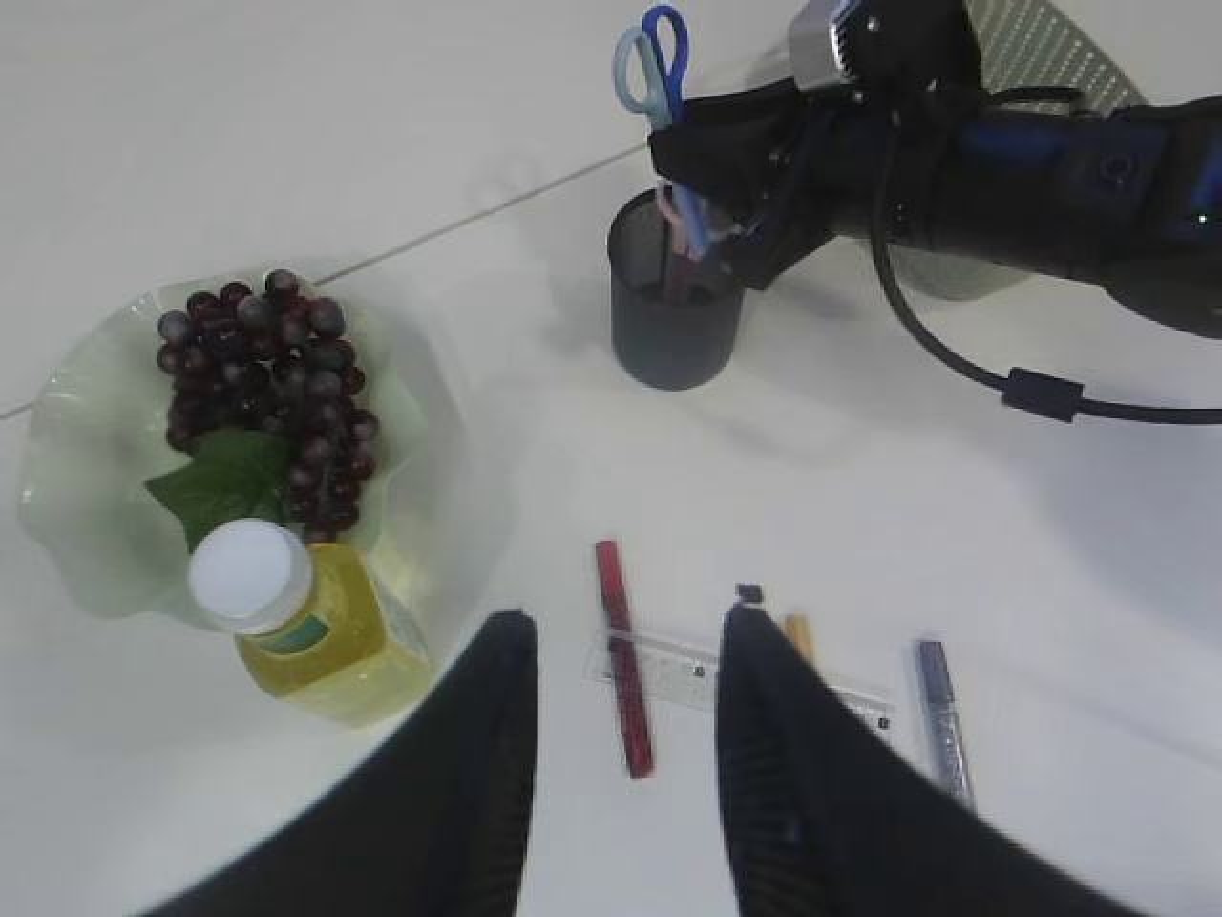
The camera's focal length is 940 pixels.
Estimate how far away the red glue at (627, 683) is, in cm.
51.1
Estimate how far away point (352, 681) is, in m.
0.422
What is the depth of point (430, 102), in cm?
70.2
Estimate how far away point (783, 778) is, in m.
0.083
